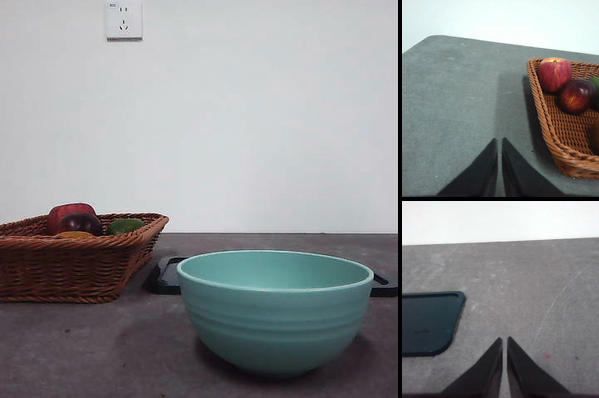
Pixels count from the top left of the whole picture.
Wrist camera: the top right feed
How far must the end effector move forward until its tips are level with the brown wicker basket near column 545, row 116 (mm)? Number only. 119
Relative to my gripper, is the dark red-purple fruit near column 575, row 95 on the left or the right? right
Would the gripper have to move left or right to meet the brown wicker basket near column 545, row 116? right
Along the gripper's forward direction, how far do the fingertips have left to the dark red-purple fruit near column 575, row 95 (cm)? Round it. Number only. 19
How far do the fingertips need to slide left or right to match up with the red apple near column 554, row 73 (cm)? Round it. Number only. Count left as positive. -10
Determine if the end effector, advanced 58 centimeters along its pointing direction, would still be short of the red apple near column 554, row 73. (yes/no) No.
